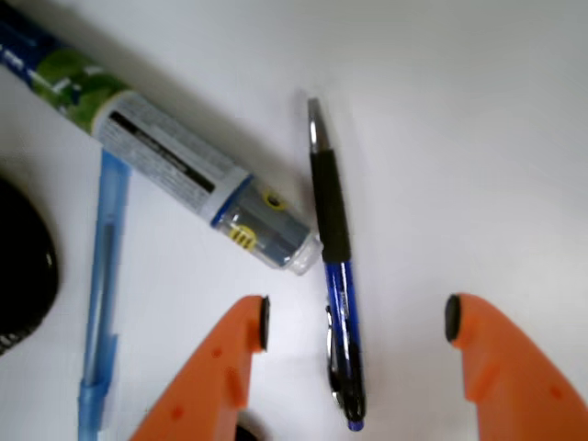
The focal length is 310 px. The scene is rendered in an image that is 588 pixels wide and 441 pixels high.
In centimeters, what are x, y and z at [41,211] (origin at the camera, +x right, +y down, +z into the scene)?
(-10.1, -0.6, 12.0)

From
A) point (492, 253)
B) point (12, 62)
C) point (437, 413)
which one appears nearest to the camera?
point (12, 62)

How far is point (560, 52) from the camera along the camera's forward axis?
0.308 feet

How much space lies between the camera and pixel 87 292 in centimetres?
13.0

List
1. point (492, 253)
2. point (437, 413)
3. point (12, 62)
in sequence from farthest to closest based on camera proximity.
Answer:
1. point (437, 413)
2. point (492, 253)
3. point (12, 62)

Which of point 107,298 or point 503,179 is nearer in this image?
point 503,179

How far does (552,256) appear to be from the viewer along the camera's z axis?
11.4cm

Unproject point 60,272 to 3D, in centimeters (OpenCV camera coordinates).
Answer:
(-10.0, 1.9, 12.8)

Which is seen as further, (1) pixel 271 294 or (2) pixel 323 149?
(1) pixel 271 294

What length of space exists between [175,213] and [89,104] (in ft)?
0.141

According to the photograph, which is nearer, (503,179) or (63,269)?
(503,179)

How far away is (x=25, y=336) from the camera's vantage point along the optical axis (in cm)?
11.9

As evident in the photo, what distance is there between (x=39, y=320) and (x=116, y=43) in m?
0.108

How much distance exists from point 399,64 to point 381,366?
0.379 feet

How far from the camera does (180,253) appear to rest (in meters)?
0.122

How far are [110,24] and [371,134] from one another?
0.297 feet

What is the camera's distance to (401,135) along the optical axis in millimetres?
104

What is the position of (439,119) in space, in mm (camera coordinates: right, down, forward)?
(44, -35, 102)

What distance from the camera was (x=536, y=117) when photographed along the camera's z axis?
0.100 metres

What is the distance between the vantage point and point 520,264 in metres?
0.115

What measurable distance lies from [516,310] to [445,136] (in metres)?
0.074

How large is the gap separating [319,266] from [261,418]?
0.082 m

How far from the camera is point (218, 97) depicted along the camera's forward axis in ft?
0.340
